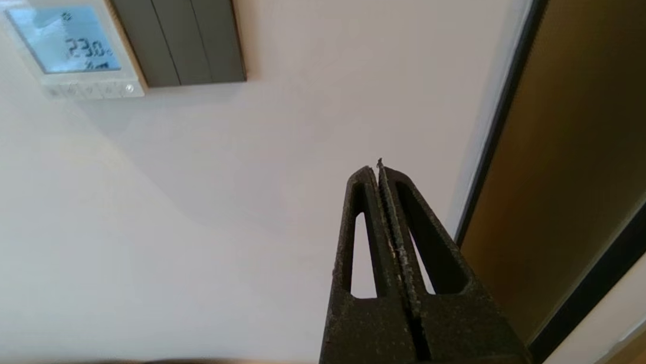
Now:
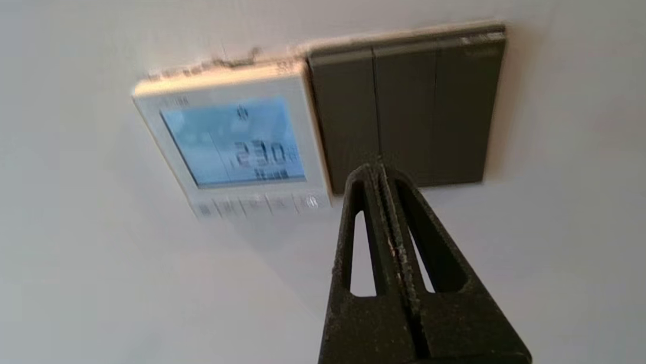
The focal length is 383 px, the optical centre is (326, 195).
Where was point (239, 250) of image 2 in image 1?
[90, 134]
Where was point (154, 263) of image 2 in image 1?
[21, 146]
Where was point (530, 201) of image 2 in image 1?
[291, 98]
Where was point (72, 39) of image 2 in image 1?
out of view
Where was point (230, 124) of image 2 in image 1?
[60, 25]
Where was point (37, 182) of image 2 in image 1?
out of view
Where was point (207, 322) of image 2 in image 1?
[76, 204]
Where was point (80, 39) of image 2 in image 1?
out of view
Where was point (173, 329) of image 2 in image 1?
[47, 211]
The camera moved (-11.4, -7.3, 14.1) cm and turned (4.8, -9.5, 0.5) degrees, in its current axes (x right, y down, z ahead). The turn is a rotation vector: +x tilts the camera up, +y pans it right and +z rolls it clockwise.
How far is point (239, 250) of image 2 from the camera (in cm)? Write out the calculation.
In image 1: (90, 134)
Lens distortion: small
Without the rotation = (90, 134) rotated by (-4.8, 9.5, -0.5) degrees = (171, 172)
Disparity in y = 172 - 250 = -78 px
Pixels from centre = 172 - 195 = -23 px
Depth = (focal length × move down - pixels from centre × move ahead) / disparity = (383 × (-7.3) - (-23) × 14.1) / (-78) = (-2795.9 - (-324.3)) / (-78) = -2471.6 / (-78) = 31.7 cm
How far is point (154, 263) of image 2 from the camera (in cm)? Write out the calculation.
In image 1: (21, 146)
Lens distortion: small
Without the rotation = (21, 146) rotated by (-4.8, 9.5, -0.5) degrees = (115, 184)
Disparity in y = 184 - 263 = -79 px
Pixels from centre = 184 - 195 = -11 px
Depth = (focal length × move down - pixels from centre × move ahead) / disparity = (383 × (-7.3) - (-11) × 14.1) / (-79) = (-2795.9 - (-155.1)) / (-79) = -2640.8 / (-79) = 33.4 cm
